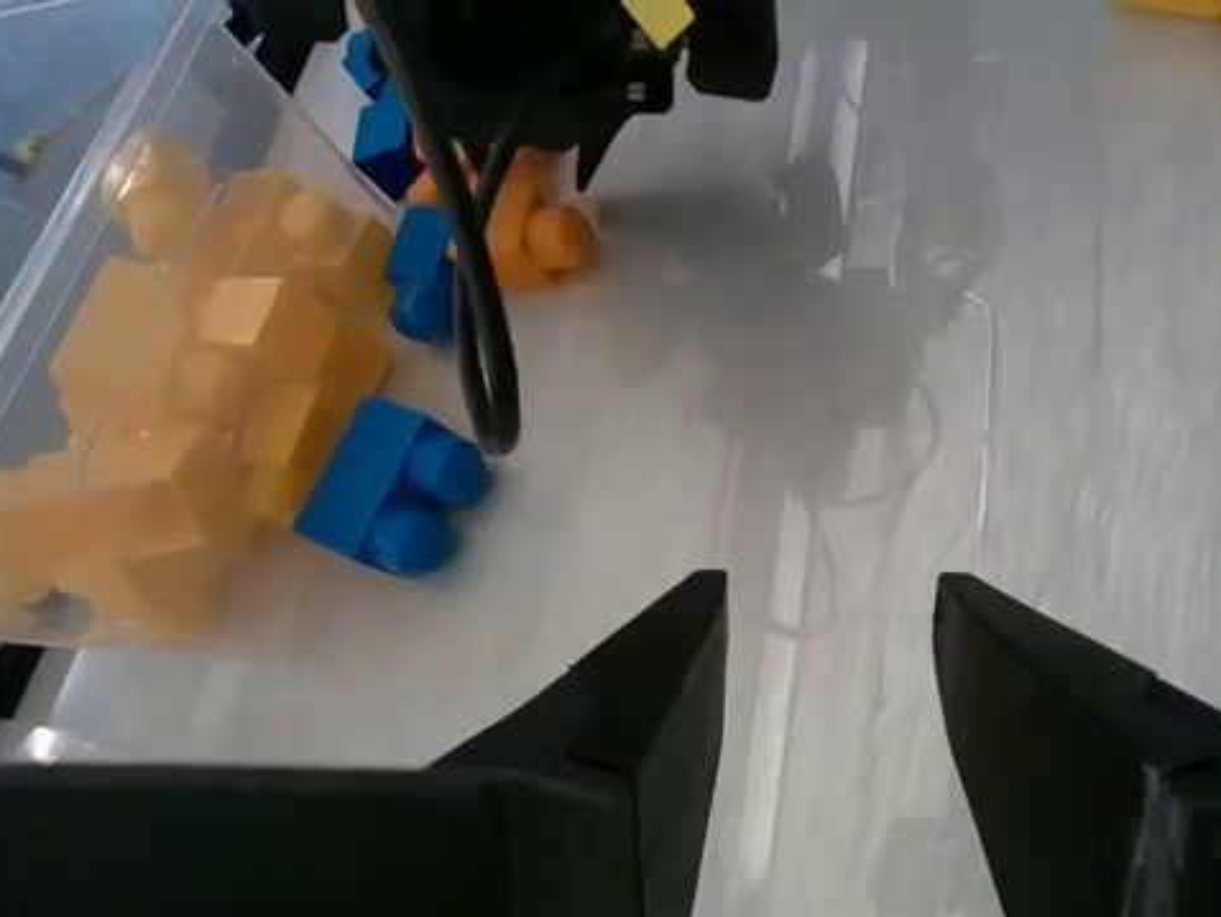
Depth to the blue block near 407,473, please. I need it in centimetres. Answer: 32.4
Tell me how wide the blue block near 407,473 is. I need it in centimetres. Answer: 5.3
